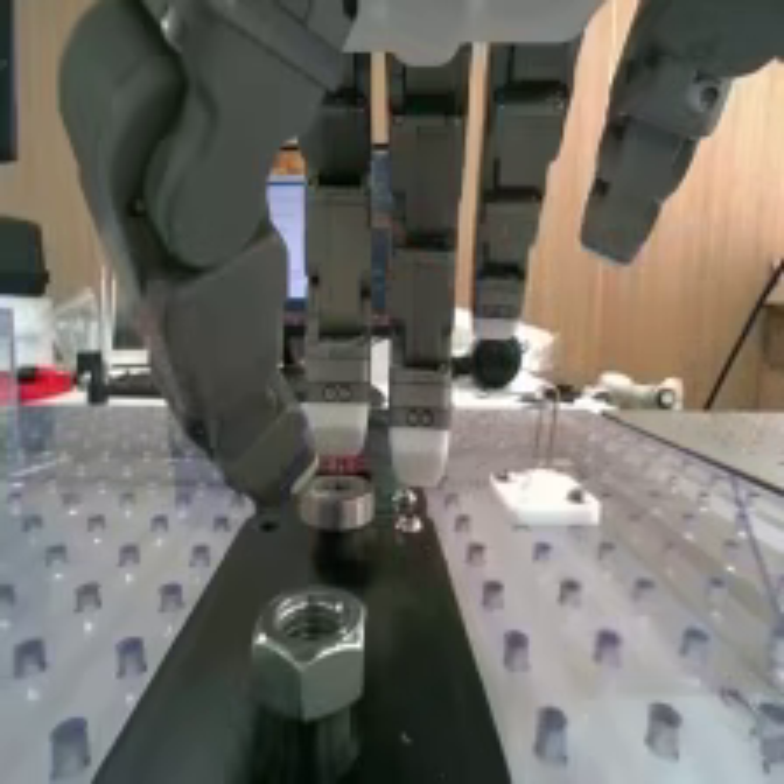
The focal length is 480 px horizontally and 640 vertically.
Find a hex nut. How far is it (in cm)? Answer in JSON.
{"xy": [309, 645], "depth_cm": 7.5}
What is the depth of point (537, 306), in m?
2.539
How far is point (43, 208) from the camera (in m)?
2.533
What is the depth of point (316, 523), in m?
0.140
